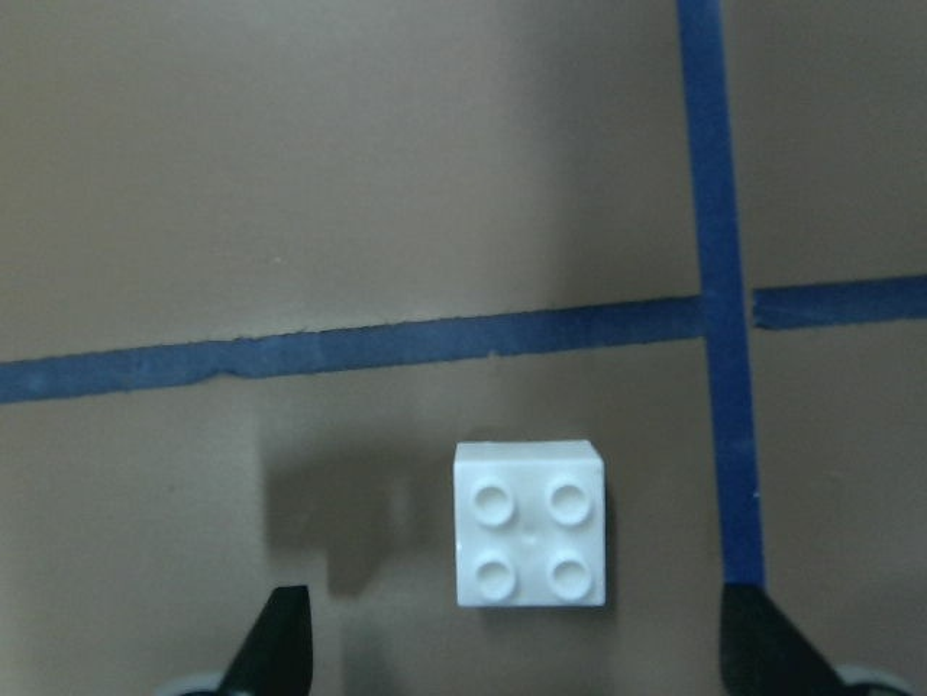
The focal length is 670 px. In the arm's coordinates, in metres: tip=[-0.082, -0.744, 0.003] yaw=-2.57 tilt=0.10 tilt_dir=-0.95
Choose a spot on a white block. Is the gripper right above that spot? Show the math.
White block: pixel (529, 499)
Going straight down, the gripper lands at: (519, 591)
Gap right in the picture ≈ 0.001 m
Gap up in the picture ≈ 0.024 m
Picture right, in the arm's axes = (cos(yaw), sin(yaw)) = (cos(-2.57), sin(-2.57)) = (-0.841, -0.541)
Picture up, in the arm's axes = (-sin(yaw), cos(yaw)) = (0.541, -0.841)
Move = gap right * picture right + gap up * picture up = 0.001 * (-0.841, -0.541) + 0.024 * (0.541, -0.841) = (0.012, -0.021) m
Target = tip + move = (-0.082, -0.744) + (0.012, -0.021) = (-0.070, -0.765) m
Length of the move = sqrt(0.012^2 + (-0.021)^2) = 0.024 m
Lined up (within 0.02 m)? 0.024 >= 0.02, so no
